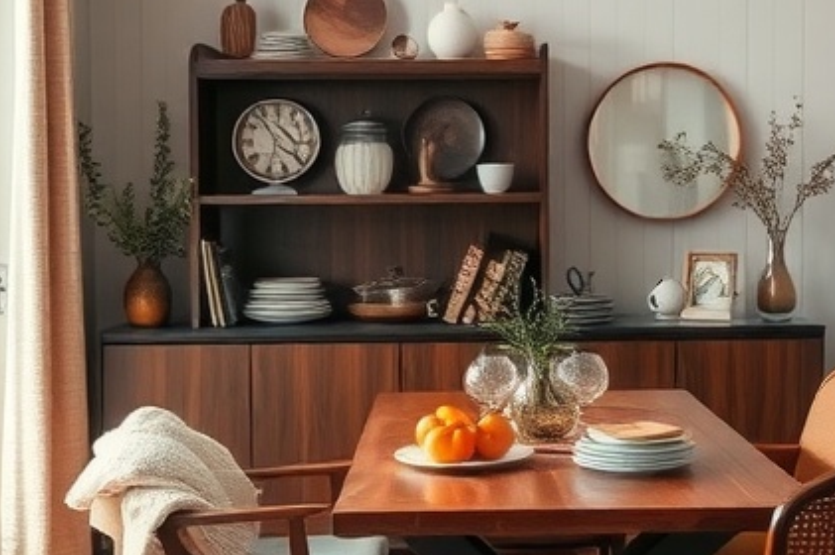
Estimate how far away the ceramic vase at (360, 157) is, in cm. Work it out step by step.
Edges: (364, 117), (364, 197)
Real span ~ 27.5 cm
Span in the image = 197 - 117 = 80 px
Focal length ~ 1680 px
Distance from the camera = focal length * real span / span in the image = 1680 * 27.5 / 80 = 577.5 cm
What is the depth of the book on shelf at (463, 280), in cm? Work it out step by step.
Edges: (479, 244), (448, 324)
Real span ~ 29.2 cm
Span in the image = sqrt((479 - 448)**2 + (324 - 244)**2) = 86 px
Distance from the camera = focal length * real span / span in the image = 1680 * 29.2 / 86 = 570.4 cm
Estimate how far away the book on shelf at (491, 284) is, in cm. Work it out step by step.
Edges: (510, 245), (481, 326)
Real span ~ 29.2 cm
Span in the image = sqrt((510 - 481)**2 + (326 - 245)**2) = 86 px
Distance from the camera = focal length * real span / span in the image = 1680 * 29.2 / 86 = 570.4 cm
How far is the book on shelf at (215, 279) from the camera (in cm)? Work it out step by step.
Edges: (204, 239), (222, 328)
Real span ~ 30.5 cm
Span in the image = sqrt((222 - 204)**2 + (328 - 239)**2) = 91 px
Distance from the camera = focal length * real span / span in the image = 1680 * 30.5 / 91 = 563.1 cm
